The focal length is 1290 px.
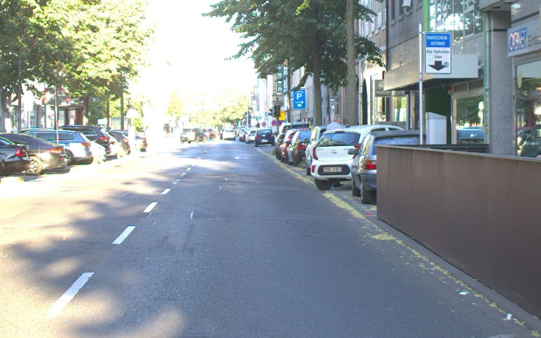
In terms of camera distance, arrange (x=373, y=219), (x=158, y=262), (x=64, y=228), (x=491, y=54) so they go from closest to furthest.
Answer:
(x=158, y=262) → (x=64, y=228) → (x=373, y=219) → (x=491, y=54)

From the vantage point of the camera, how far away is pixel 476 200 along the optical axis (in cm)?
1343

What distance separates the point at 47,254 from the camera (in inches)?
577

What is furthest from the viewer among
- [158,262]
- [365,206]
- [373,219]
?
[365,206]

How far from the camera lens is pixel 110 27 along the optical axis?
191ft

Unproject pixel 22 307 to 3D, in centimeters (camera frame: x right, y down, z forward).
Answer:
(-203, 112, 1051)

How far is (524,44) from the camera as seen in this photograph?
29.6 meters

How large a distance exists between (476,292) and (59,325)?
433 centimetres

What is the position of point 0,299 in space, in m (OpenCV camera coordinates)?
(-2.33, 1.12, 11.09)

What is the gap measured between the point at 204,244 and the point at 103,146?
42702 millimetres

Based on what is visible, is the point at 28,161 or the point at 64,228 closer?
the point at 64,228

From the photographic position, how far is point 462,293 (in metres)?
12.1

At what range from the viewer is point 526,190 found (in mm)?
11101

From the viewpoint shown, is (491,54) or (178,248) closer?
(178,248)

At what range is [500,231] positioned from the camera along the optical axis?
12.2 meters

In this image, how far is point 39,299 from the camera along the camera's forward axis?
10.9 m

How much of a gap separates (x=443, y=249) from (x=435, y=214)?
692 mm

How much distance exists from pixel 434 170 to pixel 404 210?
2.96 metres

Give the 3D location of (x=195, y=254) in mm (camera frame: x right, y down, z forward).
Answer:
(-861, 977, 14785)

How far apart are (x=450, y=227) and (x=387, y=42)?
142 ft

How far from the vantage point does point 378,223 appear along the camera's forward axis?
66.8 ft

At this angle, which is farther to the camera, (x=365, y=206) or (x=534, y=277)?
(x=365, y=206)

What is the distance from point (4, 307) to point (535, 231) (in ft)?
14.4
